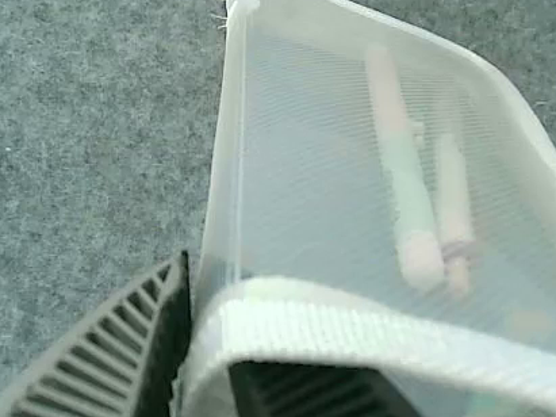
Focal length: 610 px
- Depth reading at point (221, 57)?
(A) 0.532m
(B) 0.268m
- B
- Need depth of point (43, 410) from the camera.
(A) 0.180m
(B) 0.087m
- B
- Estimate depth: point (4, 156).
(A) 0.122m
(B) 0.247m
- B
- What's the camera's distance to point (100, 404)?
(A) 0.193m
(B) 0.020m
(C) 0.090m
(D) 0.042m
- C
- What's the camera depth reading for point (337, 100)?
(A) 0.251m
(B) 0.155m
- A
- Give me the range from the camera to point (48, 261).
(A) 0.249m
(B) 0.398m
(C) 0.097m
(D) 0.156m
- A
